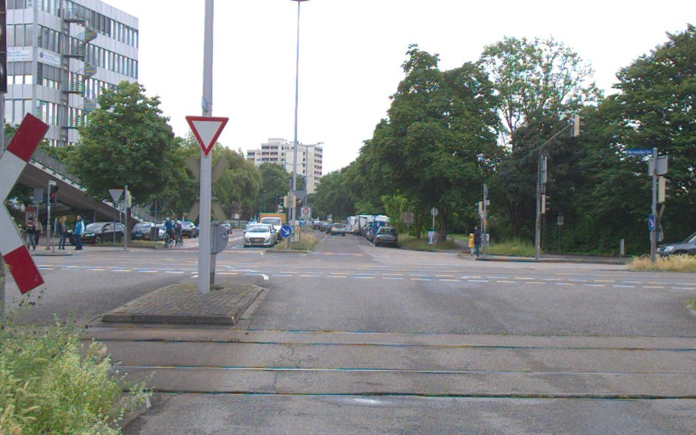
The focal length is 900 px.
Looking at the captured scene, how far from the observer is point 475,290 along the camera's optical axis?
19.2 m

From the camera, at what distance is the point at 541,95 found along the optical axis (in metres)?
69.4

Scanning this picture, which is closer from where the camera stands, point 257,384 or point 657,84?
point 257,384

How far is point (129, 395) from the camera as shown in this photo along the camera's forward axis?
24.0 feet

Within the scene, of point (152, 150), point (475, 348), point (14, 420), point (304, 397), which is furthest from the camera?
point (152, 150)

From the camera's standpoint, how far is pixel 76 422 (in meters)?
5.73

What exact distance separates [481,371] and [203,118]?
359 inches

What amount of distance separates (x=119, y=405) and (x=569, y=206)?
56.9 m

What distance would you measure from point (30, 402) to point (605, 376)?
5992mm

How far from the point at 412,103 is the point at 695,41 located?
20.3 metres

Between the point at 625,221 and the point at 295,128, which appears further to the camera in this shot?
the point at 625,221

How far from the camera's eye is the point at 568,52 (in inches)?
2664

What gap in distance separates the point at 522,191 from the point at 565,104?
27.3 feet

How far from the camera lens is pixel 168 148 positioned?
5110 cm

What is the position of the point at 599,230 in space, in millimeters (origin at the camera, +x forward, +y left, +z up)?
(60513, -16782, -836)

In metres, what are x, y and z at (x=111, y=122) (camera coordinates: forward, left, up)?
(52.01, 13.73, 5.25)

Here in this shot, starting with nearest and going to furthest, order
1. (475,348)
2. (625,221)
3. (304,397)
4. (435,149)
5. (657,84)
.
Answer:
(304,397)
(475,348)
(657,84)
(625,221)
(435,149)

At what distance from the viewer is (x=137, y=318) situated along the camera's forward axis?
44.2 feet

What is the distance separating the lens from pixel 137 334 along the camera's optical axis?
12.2 meters

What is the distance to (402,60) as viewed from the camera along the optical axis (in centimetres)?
6873

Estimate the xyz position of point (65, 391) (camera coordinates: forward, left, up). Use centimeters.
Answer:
(610, 192, -113)

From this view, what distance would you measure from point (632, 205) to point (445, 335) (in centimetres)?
4503

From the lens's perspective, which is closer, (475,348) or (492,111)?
(475,348)
